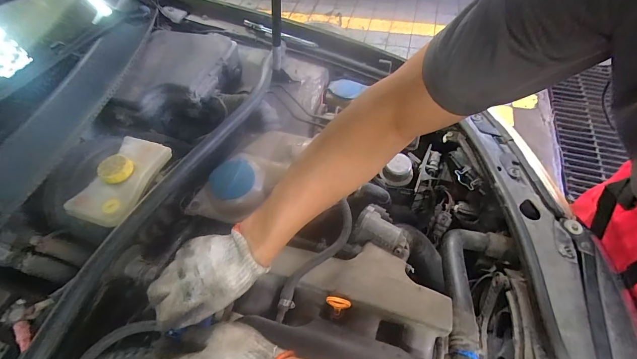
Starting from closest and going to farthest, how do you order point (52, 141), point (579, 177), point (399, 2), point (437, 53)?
point (437, 53) < point (52, 141) < point (579, 177) < point (399, 2)

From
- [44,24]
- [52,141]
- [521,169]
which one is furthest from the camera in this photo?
[44,24]

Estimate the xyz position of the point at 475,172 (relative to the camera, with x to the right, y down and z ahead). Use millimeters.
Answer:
(347, -15, 690)

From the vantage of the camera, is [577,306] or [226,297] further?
[577,306]

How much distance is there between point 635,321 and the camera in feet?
1.682

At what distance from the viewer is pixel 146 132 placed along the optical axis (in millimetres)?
694

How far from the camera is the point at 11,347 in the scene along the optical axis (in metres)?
0.399

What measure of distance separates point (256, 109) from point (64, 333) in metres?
0.456

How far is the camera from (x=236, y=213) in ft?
1.754

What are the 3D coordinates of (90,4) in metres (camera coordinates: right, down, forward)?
(-0.732, -0.563, 1.005)

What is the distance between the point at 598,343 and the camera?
0.478 meters

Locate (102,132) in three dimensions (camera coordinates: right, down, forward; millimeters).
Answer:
(-458, -100, 663)

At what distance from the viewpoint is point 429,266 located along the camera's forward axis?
0.651m

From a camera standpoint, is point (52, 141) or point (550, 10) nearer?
point (550, 10)

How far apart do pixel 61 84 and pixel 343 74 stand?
1.934 ft

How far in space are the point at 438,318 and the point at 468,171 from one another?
36.0cm

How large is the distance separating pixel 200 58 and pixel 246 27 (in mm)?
187

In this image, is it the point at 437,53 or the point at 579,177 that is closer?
the point at 437,53

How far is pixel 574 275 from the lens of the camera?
0.527m

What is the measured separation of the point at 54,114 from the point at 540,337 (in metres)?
0.921

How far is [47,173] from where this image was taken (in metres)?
0.555

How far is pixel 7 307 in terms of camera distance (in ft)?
1.392

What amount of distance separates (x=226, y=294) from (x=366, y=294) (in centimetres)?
22.0
